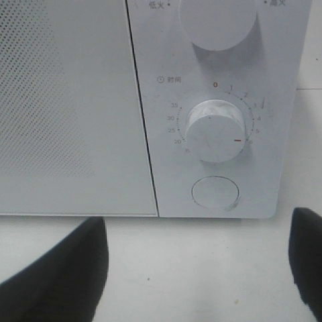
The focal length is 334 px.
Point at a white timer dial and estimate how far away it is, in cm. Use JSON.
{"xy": [212, 131], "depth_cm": 19.8}
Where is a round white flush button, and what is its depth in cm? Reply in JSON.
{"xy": [214, 192], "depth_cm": 25.1}
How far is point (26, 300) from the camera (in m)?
0.067
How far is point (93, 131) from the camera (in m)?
0.226
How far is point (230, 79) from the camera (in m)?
0.196
